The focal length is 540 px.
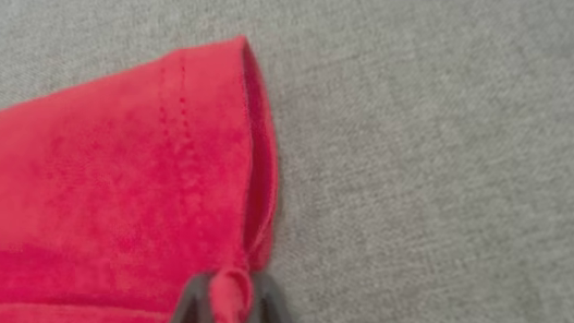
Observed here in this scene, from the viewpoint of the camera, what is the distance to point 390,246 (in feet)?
0.290

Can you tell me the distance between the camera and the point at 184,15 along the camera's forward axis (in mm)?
141

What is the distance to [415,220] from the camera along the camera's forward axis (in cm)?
9.0

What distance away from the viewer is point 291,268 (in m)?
0.089

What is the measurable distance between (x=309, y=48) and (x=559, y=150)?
54 millimetres

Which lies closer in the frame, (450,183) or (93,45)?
(450,183)

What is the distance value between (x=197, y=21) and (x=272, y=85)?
0.034 meters

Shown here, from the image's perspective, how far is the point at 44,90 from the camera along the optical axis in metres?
0.137

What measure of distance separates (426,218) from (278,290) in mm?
27

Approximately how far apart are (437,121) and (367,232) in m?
0.026

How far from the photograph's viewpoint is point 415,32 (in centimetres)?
11.6

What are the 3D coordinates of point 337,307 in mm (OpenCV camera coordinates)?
(8, 23, 84)

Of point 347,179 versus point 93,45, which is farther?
point 93,45

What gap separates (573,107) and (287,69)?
0.055 metres

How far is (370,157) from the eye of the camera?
3.92 inches

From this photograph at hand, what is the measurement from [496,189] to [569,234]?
0.042 ft

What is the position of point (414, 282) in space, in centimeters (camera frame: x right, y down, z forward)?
(2.0, 1.9, 8.4)

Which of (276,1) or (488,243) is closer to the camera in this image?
(488,243)

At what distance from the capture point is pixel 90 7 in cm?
15.6

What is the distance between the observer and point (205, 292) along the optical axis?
0.287 feet

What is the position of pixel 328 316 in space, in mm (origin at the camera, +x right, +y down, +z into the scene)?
(7, 24, 83)
